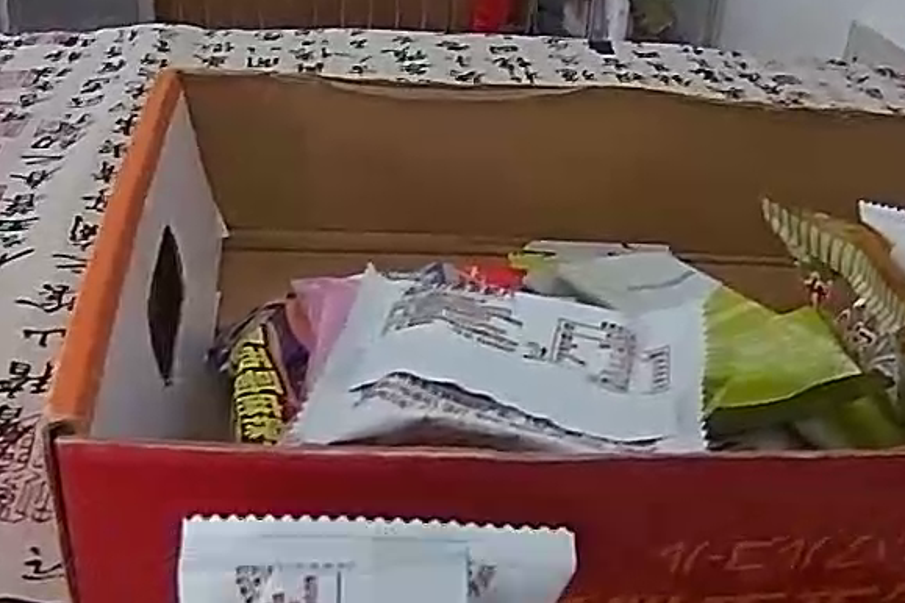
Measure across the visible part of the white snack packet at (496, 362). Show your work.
Physical size ≈ 8.2 cm
Edge pixels: (329, 358), (703, 369)
Apparent size = √((703 - 329)² + (369 - 358)²) = 374 px
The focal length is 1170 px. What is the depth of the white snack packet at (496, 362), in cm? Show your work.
Depth = focal length × physical size / apparent size = 1170 × 8.2 / 374 = 25.7 cm
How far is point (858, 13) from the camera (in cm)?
154.8
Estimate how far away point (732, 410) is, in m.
0.276
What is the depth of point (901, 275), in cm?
31.3
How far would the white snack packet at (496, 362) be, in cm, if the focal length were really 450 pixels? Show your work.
Depth = focal length × physical size / apparent size = 450 × 8.2 / 374 = 9.9 cm
